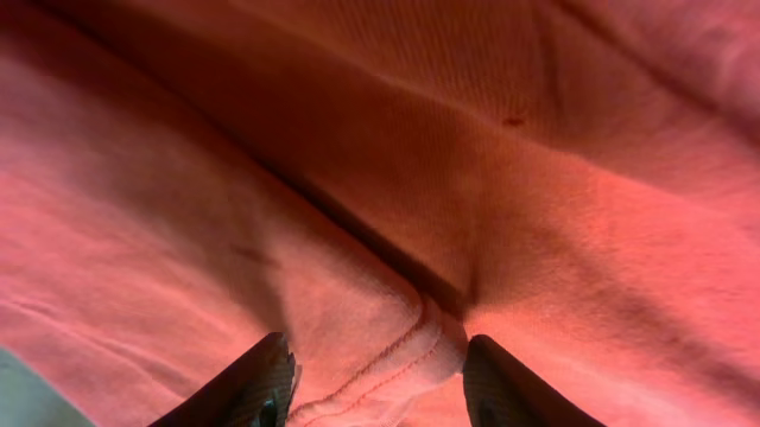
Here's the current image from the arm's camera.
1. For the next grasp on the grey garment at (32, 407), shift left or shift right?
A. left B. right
A
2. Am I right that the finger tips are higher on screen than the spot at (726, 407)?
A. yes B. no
A
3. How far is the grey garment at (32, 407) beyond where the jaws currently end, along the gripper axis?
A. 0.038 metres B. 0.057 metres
A
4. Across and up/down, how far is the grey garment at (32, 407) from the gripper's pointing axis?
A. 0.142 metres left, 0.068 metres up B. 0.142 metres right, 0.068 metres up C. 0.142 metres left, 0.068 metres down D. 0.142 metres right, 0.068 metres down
C
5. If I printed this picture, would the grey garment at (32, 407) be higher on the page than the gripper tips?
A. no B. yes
A
